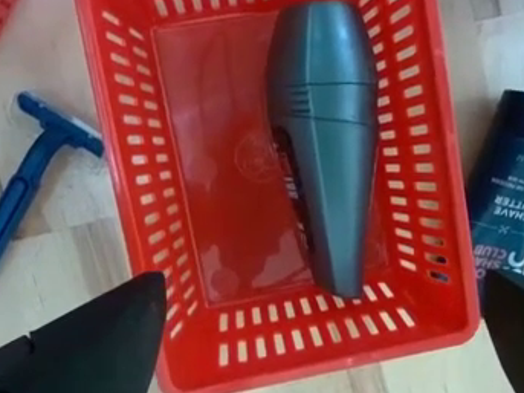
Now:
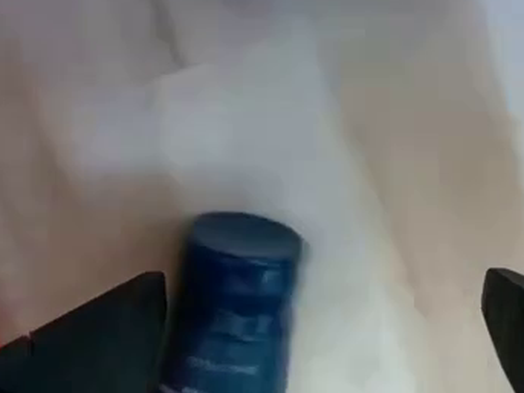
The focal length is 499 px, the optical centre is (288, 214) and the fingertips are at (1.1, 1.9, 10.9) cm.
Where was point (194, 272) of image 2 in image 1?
[520, 106]
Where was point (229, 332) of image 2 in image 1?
out of view
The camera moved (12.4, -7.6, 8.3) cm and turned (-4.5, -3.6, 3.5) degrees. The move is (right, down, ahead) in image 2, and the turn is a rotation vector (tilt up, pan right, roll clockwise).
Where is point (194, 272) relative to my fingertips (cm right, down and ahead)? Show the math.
Match in image 1: (520, 106)
Lens distortion: small
Without the rotation = (520, 106) rotated by (4.5, 3.6, -3.5) degrees = (556, 44)
Shift in x = 556 - 194 = 362 px
Pixels from centre = 556 - 288 = 268 px
Depth = (focal length · move right - pixels from centre · move ahead) / shift = (499 · 12.4 - 268 · 8.3) / 362 = (6187.6 - 2224.4) / 362 = 3963.2 / 362 = 10.9 cm
Right of the camera = (x - centre x) · depth / focal length = (194 - 288) · 10.9 / 499 = -2.1 cm
Down from the camera = (y - centre y) · depth / focal length = (272 - 214) · 10.9 / 499 = 1.3 cm
Offset = (right, down, depth) - fingertips = (-2.1, 1.3, 10.9) - (1.1, 1.9, 10.9) = (-3.2, -0.6, 0.0) cm
Is that point where the fingertips would close? maybe
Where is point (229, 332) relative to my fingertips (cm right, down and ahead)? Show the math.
Match in image 1: out of view, so can't triangulate
Depth ≈ 10.6 cm
Right of the camera = (x - centre x) · depth / focal length = (229 - 288) · 10.6 / 499 = -1.3 cm
Down from the camera = (y - centre y) · depth / focal length = (332 - 214) · 10.6 / 499 = 2.5 cm
Offset = (right, down, depth) - fingertips = (-1.3, 2.5, 10.6) - (1.1, 1.9, 10.9) = (-2.4, 0.6, -0.3) cm
Is that point where the fingertips would close? maybe
